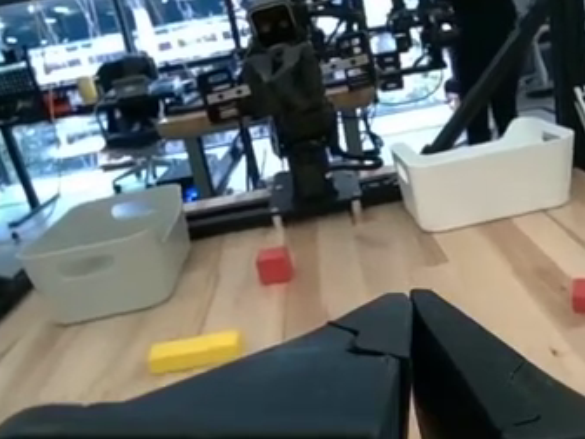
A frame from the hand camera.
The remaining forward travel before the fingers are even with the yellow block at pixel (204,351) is 29.7 centimetres.
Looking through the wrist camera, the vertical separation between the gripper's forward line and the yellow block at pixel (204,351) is 20.2 centimetres down.
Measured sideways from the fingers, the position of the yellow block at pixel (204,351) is 13.1 centimetres left.
